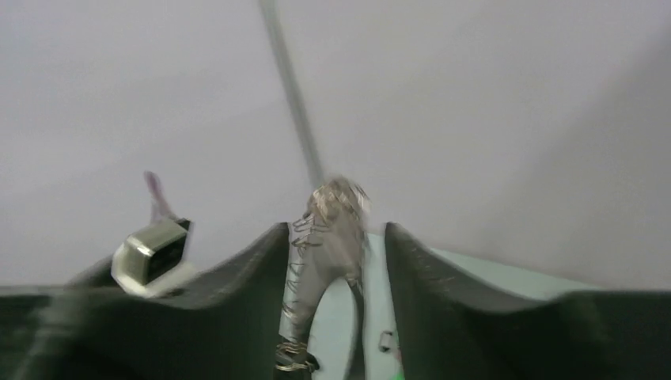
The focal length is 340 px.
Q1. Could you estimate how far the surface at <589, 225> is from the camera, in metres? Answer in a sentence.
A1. The camera sees the surface at <589, 225> at a depth of 0.618 metres.

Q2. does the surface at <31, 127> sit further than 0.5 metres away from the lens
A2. Yes

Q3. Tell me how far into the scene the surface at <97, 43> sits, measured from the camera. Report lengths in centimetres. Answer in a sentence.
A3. The surface at <97, 43> sits 67.0 centimetres from the camera.

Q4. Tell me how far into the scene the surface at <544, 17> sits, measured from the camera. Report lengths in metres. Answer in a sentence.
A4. The z-distance from the camera to the surface at <544, 17> is 0.535 metres.

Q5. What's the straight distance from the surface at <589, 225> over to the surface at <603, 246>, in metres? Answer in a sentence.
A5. From the surface at <589, 225> to the surface at <603, 246> it is 0.047 metres.

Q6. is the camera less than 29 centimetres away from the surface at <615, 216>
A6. No

